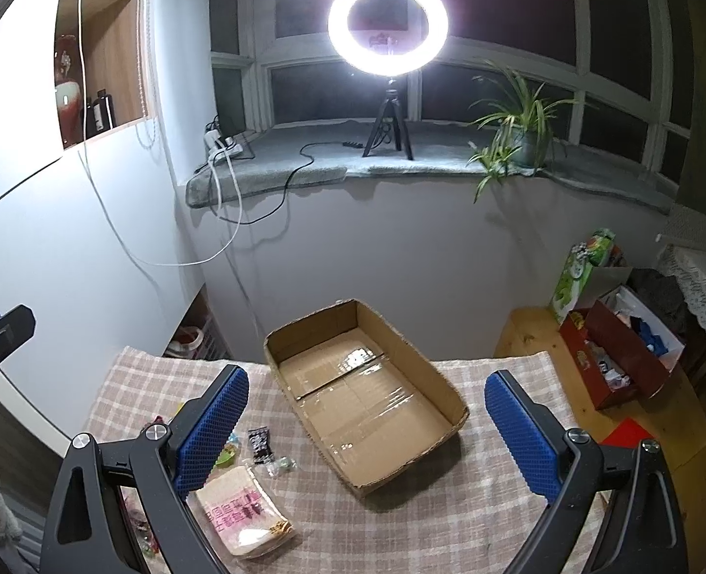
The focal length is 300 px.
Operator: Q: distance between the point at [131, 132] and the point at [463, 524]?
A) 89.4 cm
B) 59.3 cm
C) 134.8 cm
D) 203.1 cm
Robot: A
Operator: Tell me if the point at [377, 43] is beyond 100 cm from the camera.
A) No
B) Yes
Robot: A
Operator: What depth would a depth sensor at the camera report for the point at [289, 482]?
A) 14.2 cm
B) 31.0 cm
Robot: B
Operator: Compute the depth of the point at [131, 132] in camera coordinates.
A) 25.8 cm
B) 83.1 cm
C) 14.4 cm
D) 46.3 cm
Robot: D
